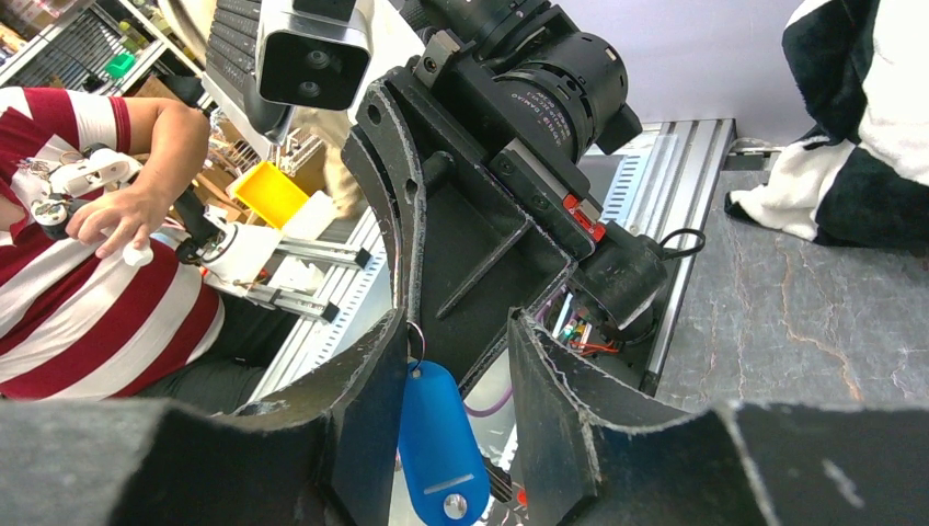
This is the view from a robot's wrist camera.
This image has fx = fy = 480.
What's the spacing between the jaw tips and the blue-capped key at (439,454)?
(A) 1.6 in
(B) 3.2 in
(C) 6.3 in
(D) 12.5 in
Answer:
A
